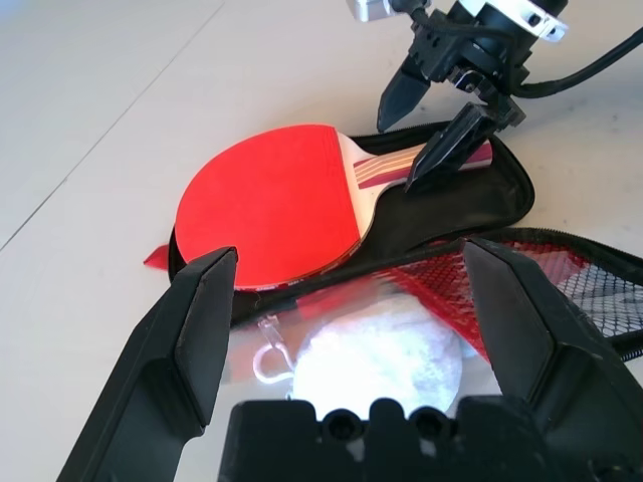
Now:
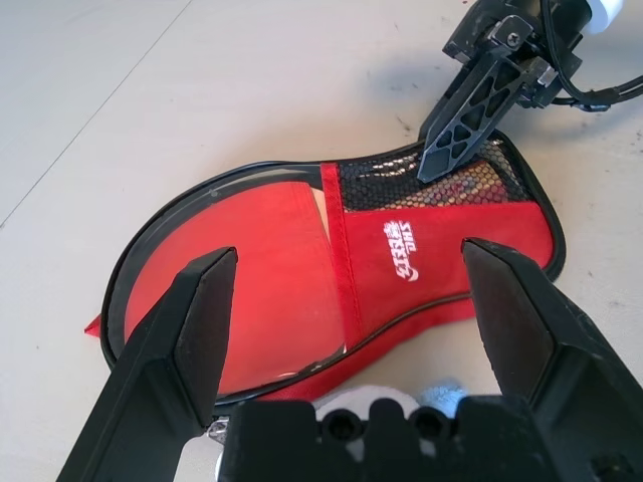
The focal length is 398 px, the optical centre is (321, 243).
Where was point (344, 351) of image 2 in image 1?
moved
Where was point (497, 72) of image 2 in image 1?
moved
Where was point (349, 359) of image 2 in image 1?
moved
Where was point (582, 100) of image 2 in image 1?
moved
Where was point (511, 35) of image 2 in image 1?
moved
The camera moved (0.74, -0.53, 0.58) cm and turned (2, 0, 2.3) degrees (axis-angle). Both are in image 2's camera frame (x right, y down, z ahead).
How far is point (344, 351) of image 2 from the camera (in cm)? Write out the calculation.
Same point in image 1: it moved, so can't triangulate
Estimated depth ≈ 21.9 cm
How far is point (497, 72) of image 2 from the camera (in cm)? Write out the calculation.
Same point in image 1: it moved, so can't triangulate
Estimated depth ≈ 23.0 cm
